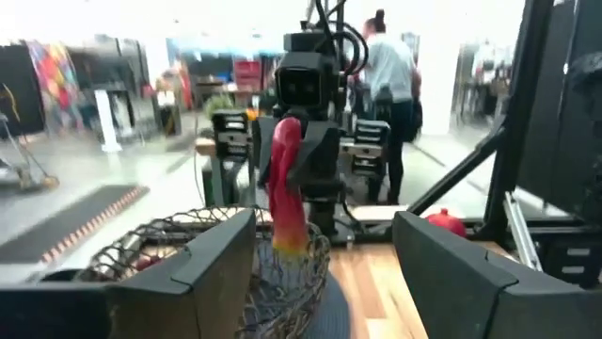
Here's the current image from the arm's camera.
### Given the gripper's current pointing direction, how far ahead of the fingertips is the basket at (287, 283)?
11.8 inches

### Please state the horizontal and vertical adjustment that aligns the gripper's axis with the basket.
Left by 1.4 inches; down by 11.0 inches

